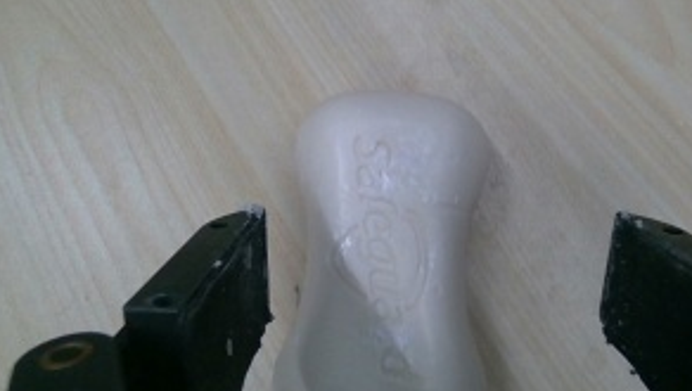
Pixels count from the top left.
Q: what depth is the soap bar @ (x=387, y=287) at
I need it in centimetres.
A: 11.6 cm
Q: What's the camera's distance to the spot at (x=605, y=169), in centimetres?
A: 15.0 cm
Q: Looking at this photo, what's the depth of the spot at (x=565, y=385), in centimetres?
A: 13.6 cm
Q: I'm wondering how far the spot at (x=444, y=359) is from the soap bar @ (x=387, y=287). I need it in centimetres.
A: 2.0 cm
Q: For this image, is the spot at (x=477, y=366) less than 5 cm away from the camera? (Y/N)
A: N
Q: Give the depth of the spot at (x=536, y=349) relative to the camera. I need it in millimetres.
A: 139 mm
